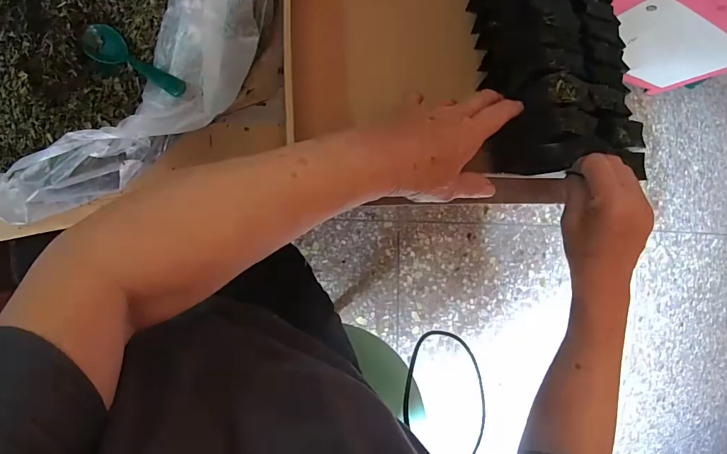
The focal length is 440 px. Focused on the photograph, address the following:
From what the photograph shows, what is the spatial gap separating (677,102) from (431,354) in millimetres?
1289

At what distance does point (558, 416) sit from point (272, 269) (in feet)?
1.050

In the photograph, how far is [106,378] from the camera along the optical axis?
6.32 inches

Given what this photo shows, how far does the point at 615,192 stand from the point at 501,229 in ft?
2.588

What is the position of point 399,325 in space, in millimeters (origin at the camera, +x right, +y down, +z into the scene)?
(83, 227, 987)

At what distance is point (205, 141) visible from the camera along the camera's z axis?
0.384 m

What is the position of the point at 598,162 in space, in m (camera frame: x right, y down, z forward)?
(0.175, -0.050, 0.289)

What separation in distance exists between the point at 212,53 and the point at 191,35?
0.036 metres

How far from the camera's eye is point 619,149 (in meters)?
0.336

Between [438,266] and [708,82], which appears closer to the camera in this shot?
[438,266]

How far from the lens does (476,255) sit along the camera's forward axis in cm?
103.7

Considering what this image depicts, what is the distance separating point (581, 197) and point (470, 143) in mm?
96

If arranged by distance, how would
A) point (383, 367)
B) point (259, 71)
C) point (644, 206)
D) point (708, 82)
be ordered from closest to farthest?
point (644, 206) < point (259, 71) < point (383, 367) < point (708, 82)

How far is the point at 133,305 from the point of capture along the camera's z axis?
0.205 metres

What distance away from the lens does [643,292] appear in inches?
46.75

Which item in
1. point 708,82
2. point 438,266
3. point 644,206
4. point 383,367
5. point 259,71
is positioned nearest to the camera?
point 644,206

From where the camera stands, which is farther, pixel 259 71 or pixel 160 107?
pixel 259 71

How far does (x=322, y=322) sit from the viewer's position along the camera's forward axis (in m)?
0.455

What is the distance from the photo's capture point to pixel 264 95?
15.53 inches

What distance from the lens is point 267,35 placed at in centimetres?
38.2

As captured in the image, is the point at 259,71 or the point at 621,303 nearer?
the point at 621,303

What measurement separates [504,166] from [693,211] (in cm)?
134.4

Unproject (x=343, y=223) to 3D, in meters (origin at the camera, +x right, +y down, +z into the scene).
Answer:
(-0.043, -0.009, 0.955)
